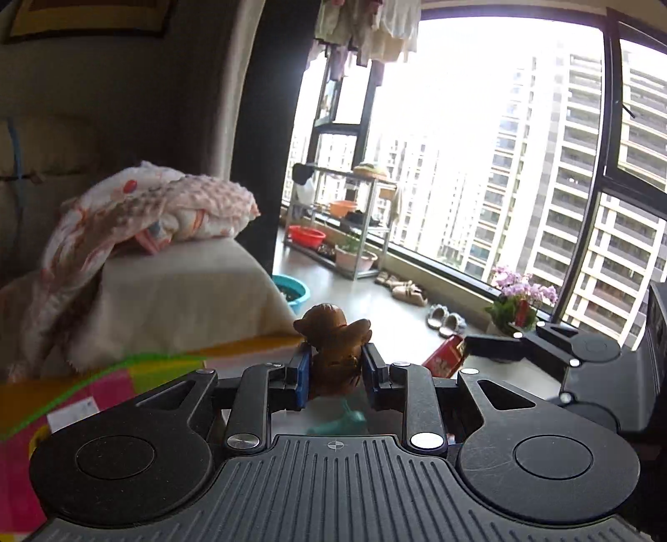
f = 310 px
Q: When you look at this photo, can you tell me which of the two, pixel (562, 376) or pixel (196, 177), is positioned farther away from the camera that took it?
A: pixel (196, 177)
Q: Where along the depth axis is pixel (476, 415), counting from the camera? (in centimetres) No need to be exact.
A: 7 cm
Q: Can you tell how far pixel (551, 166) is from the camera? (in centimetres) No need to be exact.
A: 154 cm
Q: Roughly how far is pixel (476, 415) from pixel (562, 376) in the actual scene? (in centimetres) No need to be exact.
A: 15 cm
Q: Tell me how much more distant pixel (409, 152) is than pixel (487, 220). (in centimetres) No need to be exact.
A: 38 cm
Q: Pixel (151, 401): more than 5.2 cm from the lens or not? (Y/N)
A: Y
